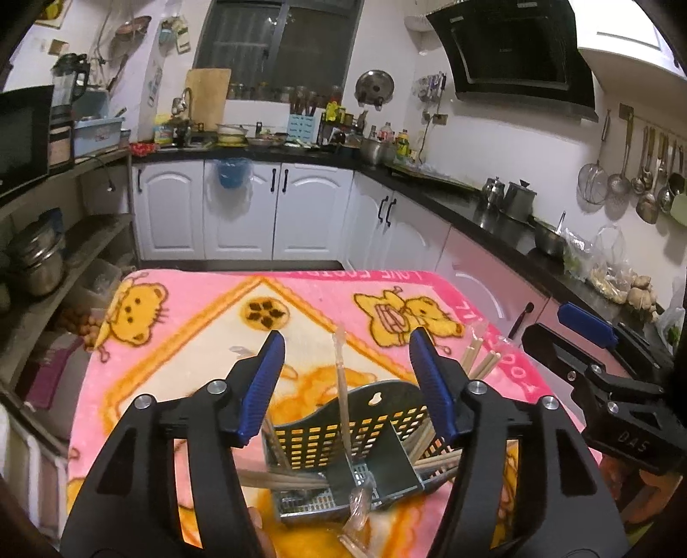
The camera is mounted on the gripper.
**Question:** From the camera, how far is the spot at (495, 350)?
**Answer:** approximately 0.46 meters

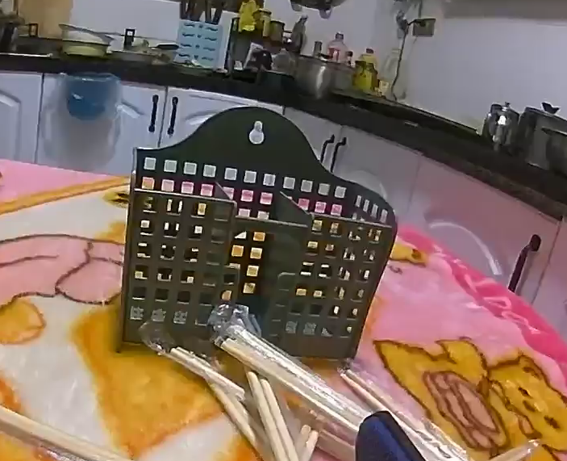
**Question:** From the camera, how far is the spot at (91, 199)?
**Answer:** approximately 0.60 meters

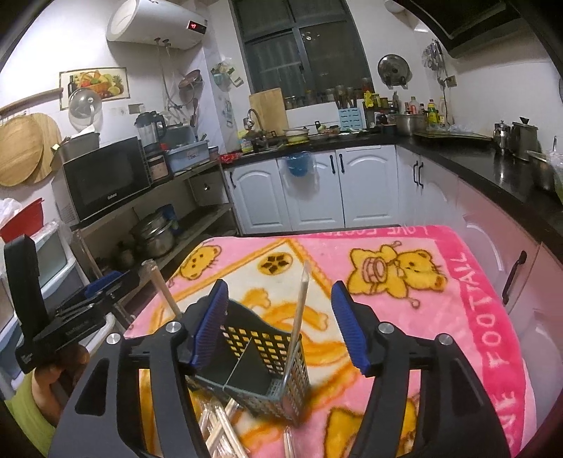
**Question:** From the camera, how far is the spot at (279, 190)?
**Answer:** approximately 1.56 meters

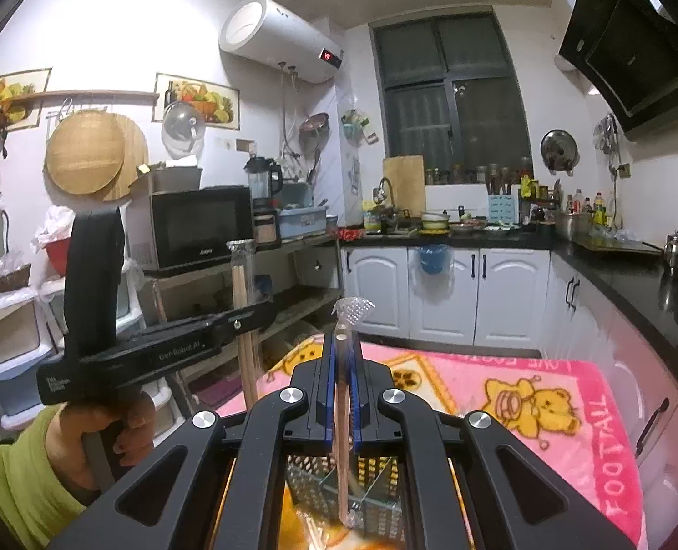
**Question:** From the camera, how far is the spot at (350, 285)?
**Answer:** approximately 1.79 meters

